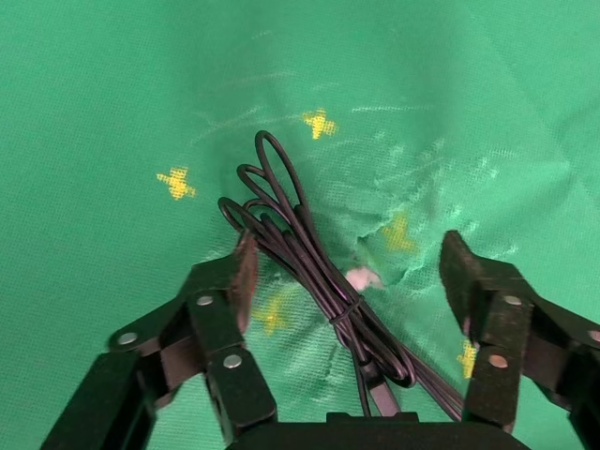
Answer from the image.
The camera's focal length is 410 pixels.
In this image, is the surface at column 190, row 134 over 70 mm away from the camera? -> yes
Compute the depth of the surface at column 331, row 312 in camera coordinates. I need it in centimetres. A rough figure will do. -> about 17 cm
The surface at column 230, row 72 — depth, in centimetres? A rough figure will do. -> about 19 cm
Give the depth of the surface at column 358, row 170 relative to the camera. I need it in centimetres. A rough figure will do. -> about 19 cm
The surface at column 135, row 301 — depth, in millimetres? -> about 174 mm
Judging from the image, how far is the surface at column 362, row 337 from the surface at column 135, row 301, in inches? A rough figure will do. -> about 4 in
